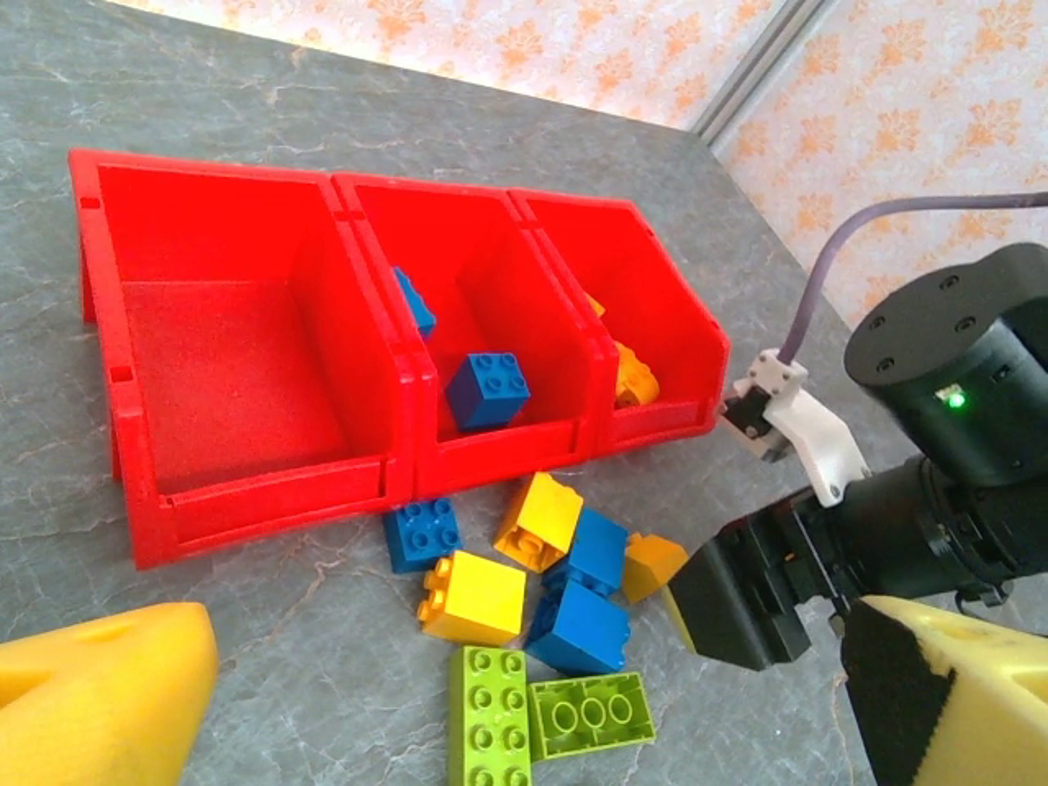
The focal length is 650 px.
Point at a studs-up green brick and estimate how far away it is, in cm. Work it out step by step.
Location: (488, 754)
Edges: (451, 716), (526, 716)
Size in the image = 526 - 451 = 75 px
True size ≈ 3.4 cm
Distance from the camera = focal length · true size / size in the image = 650 · 3.4 / 75 = 29.5 cm
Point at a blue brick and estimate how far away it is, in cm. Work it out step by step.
Location: (485, 392)
Edges: (448, 402), (523, 377)
Size in the image = √((523 - 448)² + (402 - 377)²) = 79 px
True size ≈ 4.8 cm
Distance from the camera = focal length · true size / size in the image = 650 · 4.8 / 79 = 39.5 cm
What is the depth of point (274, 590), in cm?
29.1
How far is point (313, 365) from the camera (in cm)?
36.4
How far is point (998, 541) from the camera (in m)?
0.243
